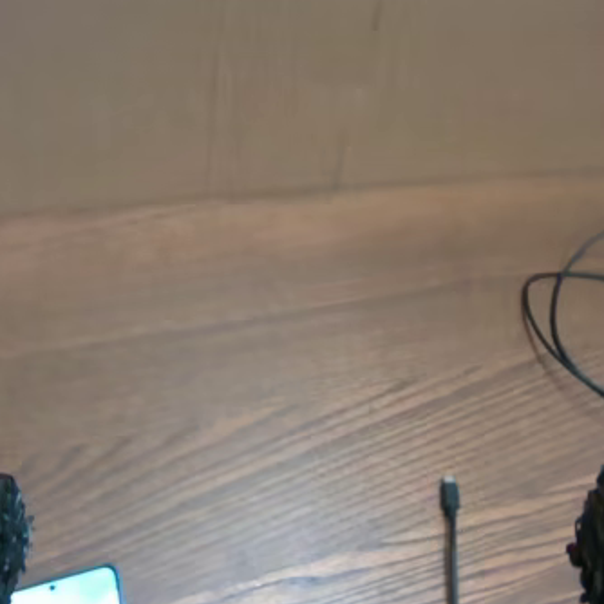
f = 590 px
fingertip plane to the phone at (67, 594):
165 millimetres
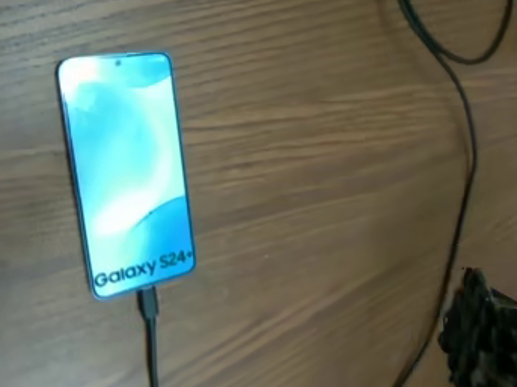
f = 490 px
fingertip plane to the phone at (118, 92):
226 millimetres
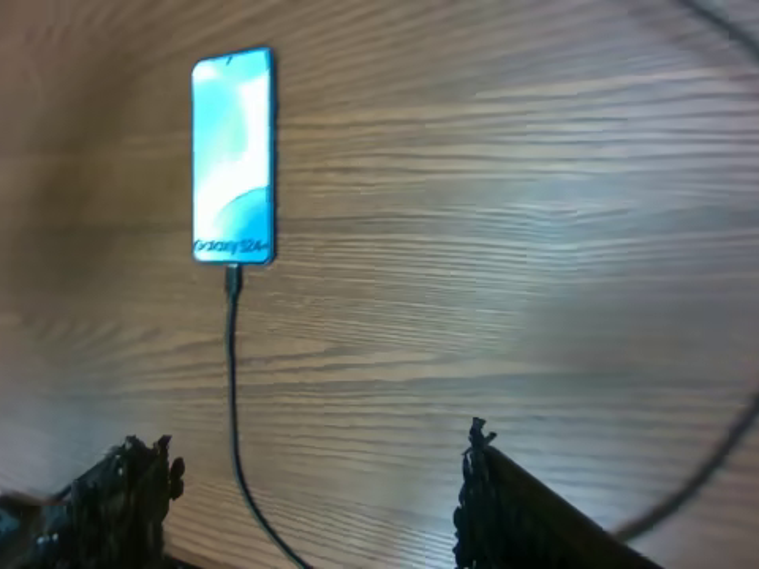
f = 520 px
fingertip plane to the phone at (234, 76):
339 millimetres
